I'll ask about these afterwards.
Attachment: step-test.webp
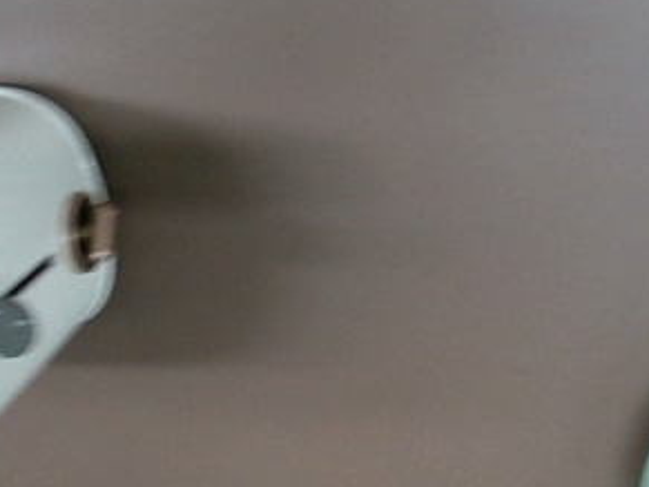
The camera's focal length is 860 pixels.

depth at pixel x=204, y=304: 46 cm
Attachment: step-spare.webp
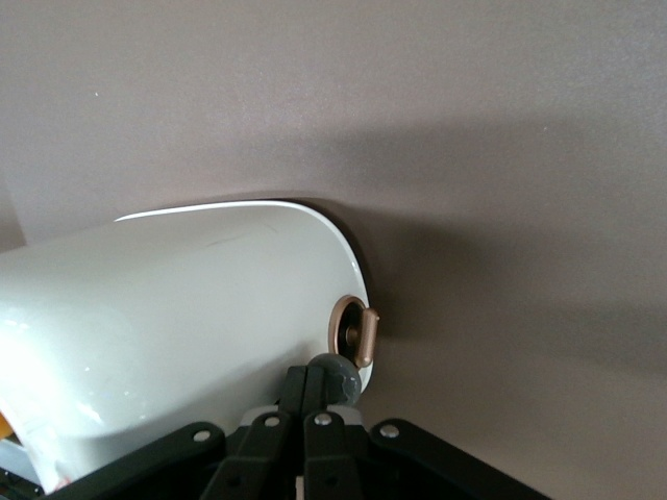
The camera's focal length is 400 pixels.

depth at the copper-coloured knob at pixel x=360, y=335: 20 cm
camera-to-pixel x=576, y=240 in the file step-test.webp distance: 42 cm
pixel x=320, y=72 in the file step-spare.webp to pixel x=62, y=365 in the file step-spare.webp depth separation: 10 cm
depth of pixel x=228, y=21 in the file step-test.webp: 40 cm
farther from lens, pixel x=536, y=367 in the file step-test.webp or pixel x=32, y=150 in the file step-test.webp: pixel x=536, y=367 in the file step-test.webp
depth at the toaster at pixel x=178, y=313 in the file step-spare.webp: 13 cm
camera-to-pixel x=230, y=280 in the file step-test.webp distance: 45 cm
